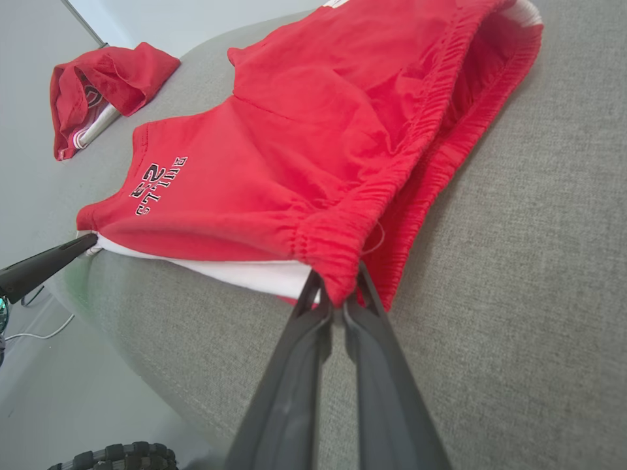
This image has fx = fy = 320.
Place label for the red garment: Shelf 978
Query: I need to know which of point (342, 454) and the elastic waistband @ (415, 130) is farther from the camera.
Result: the elastic waistband @ (415, 130)
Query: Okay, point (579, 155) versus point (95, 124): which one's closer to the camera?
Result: point (579, 155)
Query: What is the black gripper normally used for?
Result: Grasping and moving objects
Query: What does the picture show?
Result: Dark gripper fingers hold the edge of a red garment with white trim on a grey surface, with another red cloth item lying nearby.
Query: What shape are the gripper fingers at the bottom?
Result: Long, narrow and tapered
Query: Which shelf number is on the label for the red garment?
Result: The label says shelf 978.
